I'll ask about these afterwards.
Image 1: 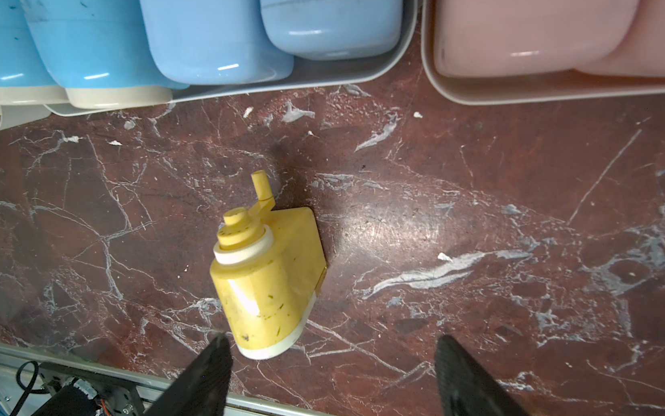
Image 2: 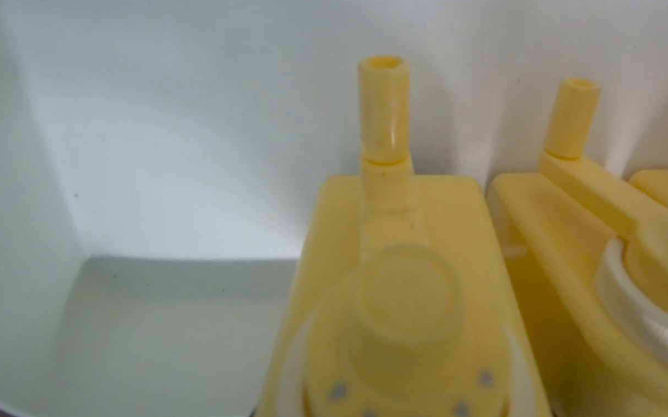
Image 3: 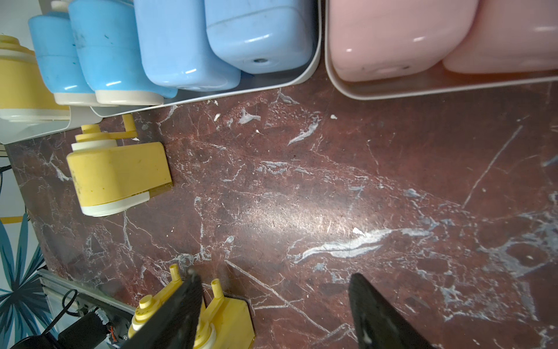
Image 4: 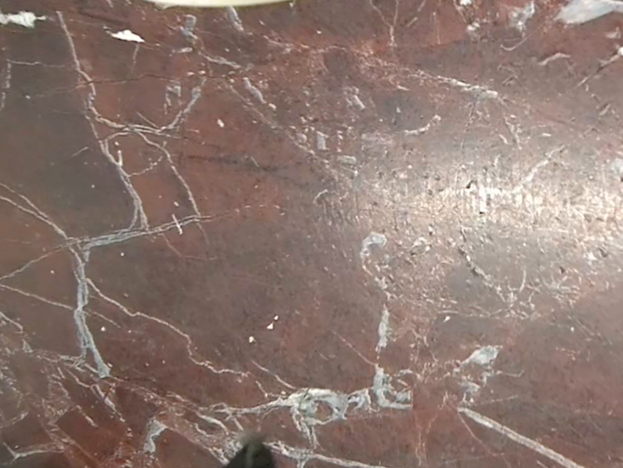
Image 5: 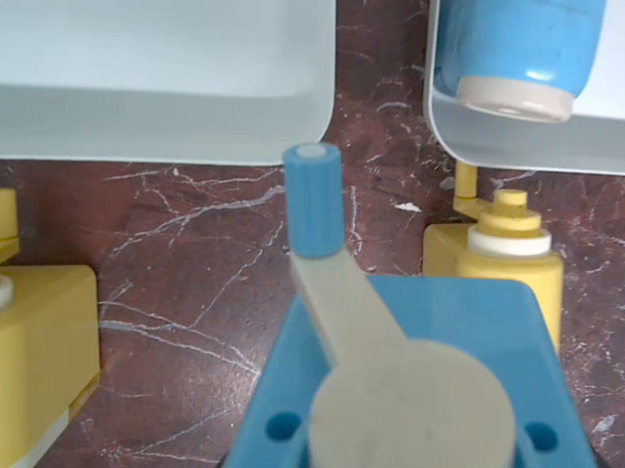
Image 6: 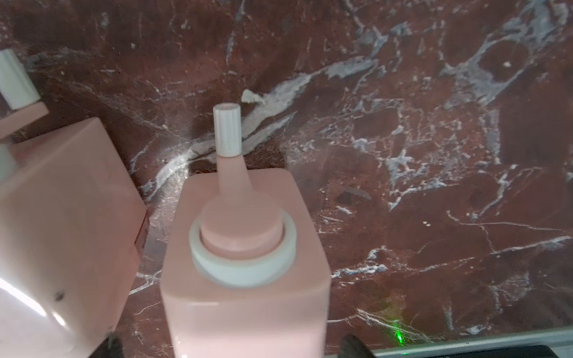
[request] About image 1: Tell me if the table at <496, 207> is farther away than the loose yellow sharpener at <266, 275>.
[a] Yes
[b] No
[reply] [a]
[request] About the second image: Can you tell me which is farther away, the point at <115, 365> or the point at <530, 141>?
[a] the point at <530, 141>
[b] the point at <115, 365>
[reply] [b]
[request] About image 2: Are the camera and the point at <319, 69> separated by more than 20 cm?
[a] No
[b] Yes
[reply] [a]
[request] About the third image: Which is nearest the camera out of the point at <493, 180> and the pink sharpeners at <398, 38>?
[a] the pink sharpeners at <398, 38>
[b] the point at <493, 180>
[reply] [a]
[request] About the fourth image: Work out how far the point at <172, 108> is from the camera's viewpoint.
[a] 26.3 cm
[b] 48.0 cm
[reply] [a]
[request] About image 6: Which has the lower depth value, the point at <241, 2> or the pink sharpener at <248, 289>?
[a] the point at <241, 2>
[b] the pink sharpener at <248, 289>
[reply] [b]
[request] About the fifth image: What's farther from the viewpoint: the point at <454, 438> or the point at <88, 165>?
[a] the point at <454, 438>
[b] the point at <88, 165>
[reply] [b]
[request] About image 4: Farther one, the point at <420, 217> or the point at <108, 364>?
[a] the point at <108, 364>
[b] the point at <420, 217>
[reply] [a]
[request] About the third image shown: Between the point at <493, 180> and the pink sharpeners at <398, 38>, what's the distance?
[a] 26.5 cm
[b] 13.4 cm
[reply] [b]
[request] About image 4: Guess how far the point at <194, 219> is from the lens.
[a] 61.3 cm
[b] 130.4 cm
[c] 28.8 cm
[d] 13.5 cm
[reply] [c]
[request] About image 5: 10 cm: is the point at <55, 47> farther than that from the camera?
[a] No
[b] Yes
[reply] [b]
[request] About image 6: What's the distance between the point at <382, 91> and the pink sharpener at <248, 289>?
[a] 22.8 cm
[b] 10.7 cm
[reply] [b]
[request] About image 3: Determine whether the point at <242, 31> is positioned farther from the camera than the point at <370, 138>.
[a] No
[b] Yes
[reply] [a]
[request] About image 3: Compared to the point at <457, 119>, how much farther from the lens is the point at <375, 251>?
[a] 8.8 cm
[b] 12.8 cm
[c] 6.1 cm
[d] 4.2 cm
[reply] [d]
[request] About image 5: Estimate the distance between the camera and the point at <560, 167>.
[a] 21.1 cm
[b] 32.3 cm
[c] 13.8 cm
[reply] [a]
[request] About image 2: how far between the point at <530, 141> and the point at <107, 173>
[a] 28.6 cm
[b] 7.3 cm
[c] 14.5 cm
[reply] [c]
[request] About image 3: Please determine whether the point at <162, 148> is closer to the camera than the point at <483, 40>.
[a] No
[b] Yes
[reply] [a]
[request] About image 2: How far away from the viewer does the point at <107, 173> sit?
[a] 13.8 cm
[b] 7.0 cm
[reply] [a]
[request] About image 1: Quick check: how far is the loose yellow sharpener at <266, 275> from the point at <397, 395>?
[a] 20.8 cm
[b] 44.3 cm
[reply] [a]
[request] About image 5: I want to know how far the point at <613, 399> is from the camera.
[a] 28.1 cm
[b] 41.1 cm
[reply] [a]
